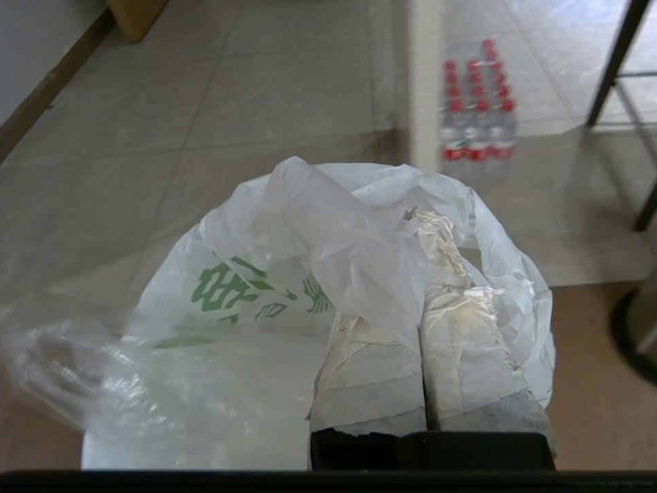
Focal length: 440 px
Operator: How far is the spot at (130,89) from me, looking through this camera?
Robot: In this image, the depth of the spot at (130,89) is roughly 1.754 m.
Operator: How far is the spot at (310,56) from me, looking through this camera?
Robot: In this image, the depth of the spot at (310,56) is roughly 1.762 m.
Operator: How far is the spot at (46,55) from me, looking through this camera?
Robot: In this image, the depth of the spot at (46,55) is roughly 1.776 m.
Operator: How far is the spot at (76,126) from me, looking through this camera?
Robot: In this image, the depth of the spot at (76,126) is roughly 1.619 m.
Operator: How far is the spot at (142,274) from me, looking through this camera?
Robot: In this image, the depth of the spot at (142,274) is roughly 1.111 m.
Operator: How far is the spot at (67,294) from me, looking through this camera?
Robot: In this image, the depth of the spot at (67,294) is roughly 1.105 m.
